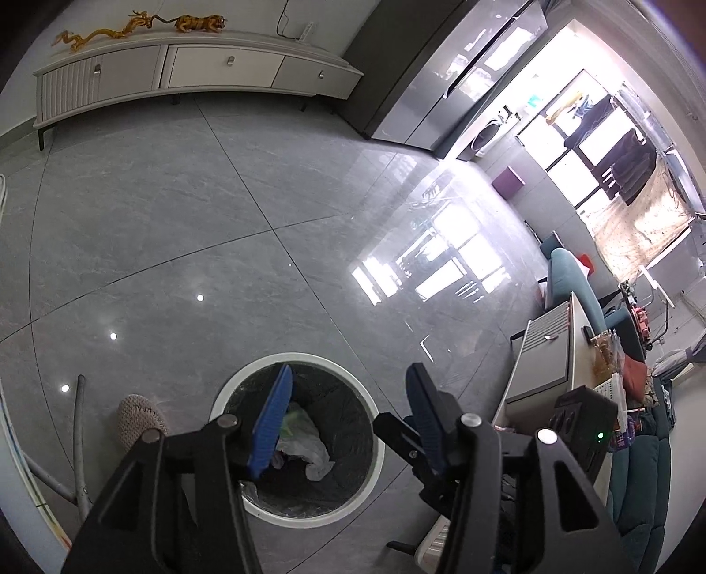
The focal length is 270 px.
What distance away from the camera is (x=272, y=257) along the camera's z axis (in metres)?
0.77

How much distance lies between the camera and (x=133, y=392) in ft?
1.37

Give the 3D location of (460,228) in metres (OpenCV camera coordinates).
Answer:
(0.692, -0.431, 1.562)

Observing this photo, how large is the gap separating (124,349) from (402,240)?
3.542 ft

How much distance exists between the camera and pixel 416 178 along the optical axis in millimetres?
1626

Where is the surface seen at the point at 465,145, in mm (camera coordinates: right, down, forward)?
(1156, -1515, 2222)

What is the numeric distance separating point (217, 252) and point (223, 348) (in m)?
0.28

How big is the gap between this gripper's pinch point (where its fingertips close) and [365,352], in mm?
651

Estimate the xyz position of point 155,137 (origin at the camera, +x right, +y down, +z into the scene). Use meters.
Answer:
(-0.804, -0.664, 0.754)

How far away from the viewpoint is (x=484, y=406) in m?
0.91

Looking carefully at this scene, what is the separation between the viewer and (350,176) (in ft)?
4.01

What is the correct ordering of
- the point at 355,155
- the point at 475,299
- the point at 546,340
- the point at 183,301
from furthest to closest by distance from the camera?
the point at 355,155 > the point at 475,299 > the point at 546,340 > the point at 183,301

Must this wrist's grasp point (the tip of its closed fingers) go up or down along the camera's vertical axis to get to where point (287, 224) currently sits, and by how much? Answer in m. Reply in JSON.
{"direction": "up", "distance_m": 0.279}

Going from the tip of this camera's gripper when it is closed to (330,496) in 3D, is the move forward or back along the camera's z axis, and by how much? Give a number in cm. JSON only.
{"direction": "forward", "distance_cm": 19.7}

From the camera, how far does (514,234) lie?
7.552 ft

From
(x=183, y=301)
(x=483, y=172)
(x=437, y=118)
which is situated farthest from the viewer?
(x=483, y=172)

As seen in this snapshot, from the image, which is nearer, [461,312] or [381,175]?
[461,312]

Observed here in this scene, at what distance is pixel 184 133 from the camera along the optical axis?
84.4cm

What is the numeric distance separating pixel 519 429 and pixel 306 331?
2.451ft

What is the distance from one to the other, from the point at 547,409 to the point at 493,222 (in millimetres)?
1899

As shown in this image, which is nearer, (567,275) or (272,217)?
(272,217)

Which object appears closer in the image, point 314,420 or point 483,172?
point 314,420

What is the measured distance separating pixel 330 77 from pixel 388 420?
1766mm

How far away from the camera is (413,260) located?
3.652 ft

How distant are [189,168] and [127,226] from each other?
33.9 cm

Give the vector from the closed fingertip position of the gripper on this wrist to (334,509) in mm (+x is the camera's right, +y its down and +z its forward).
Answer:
(-20, 258, 160)

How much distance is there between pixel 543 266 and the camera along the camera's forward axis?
2451 millimetres
